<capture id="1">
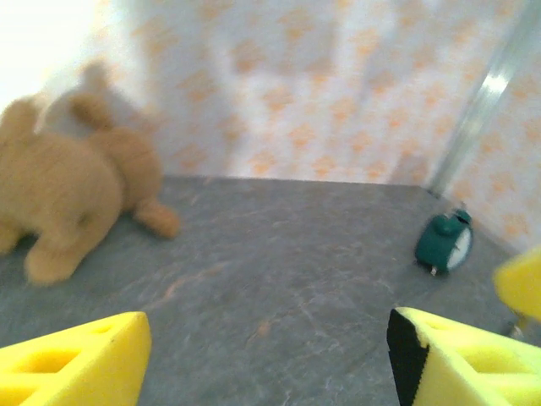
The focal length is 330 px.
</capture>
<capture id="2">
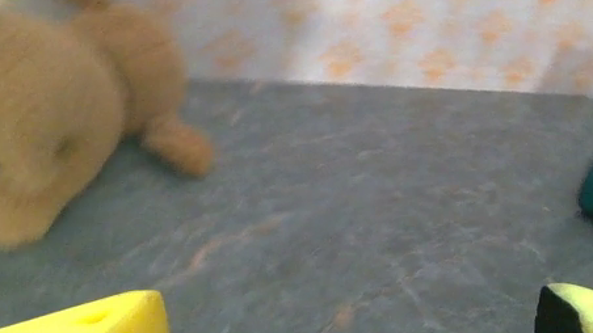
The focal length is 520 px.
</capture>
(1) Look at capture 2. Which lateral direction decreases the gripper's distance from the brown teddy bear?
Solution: left
